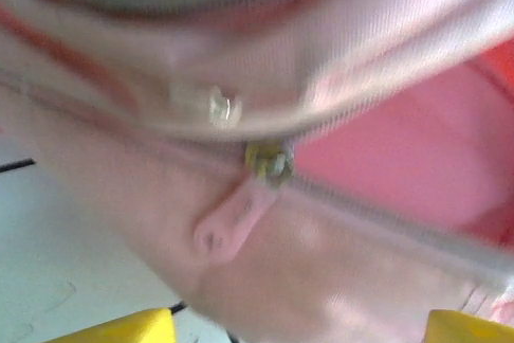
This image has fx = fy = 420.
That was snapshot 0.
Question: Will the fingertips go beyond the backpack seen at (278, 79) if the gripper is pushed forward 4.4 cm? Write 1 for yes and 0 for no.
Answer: 1

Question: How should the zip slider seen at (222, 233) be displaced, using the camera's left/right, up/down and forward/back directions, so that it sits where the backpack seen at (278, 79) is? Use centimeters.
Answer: right by 1.7, up by 4.0 and back by 2.5

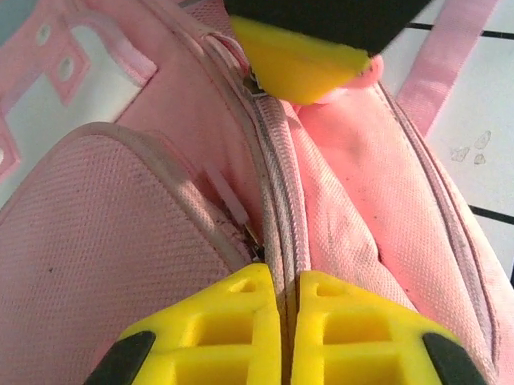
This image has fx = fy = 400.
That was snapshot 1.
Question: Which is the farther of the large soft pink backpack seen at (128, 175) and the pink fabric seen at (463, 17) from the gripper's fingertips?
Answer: pink fabric

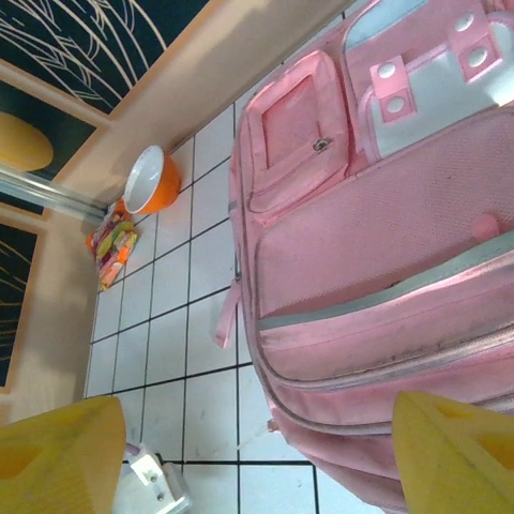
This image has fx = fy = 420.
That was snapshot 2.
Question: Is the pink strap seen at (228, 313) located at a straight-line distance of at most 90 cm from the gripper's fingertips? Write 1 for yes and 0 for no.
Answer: 1

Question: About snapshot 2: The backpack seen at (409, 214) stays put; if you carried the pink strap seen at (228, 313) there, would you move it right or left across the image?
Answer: right

